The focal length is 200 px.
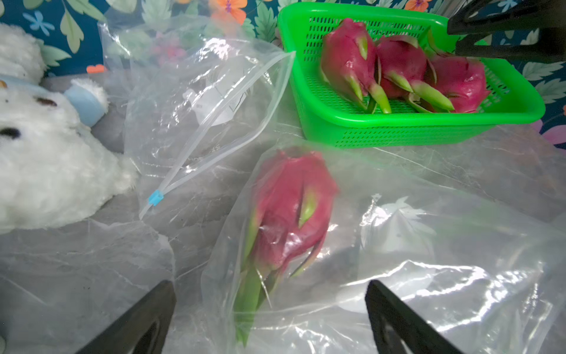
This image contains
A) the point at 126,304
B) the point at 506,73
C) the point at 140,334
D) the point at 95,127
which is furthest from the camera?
the point at 506,73

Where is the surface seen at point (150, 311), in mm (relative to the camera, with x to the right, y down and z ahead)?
(-48, 48, 76)

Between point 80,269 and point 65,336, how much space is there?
0.05m

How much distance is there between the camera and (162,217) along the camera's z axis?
0.24 meters

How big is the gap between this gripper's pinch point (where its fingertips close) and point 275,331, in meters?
0.14

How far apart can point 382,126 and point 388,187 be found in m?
0.10

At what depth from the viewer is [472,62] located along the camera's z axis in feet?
1.01

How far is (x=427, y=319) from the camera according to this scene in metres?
0.22

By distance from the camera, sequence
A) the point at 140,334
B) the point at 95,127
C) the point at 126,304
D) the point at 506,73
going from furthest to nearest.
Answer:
the point at 506,73 → the point at 95,127 → the point at 126,304 → the point at 140,334

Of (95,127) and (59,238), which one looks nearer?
(59,238)

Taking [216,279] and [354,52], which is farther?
[354,52]

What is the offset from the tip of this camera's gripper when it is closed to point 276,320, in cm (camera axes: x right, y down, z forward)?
(0.2, 8.8, 11.0)

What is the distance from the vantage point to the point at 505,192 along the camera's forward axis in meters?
0.33

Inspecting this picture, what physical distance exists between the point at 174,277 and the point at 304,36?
16.67 inches

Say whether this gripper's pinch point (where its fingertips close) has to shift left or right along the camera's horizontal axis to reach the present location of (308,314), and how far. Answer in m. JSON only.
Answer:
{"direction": "right", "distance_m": 0.037}

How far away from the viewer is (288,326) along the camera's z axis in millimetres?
203

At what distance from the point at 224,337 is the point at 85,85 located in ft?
1.10

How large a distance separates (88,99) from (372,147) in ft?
1.39

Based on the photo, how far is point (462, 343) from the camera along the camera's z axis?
0.21 metres

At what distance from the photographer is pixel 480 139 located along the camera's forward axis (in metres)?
0.39

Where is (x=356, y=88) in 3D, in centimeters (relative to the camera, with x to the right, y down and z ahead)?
(13.8, -13.9, 32.9)

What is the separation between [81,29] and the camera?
1.032ft

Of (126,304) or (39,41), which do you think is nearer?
(126,304)

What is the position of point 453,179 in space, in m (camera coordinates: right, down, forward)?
(0.301, 0.002, 0.328)

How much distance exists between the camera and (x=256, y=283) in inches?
6.93

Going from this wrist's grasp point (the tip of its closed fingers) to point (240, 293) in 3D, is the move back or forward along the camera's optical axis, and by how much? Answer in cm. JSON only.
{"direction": "forward", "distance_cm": 8.0}

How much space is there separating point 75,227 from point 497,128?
730mm
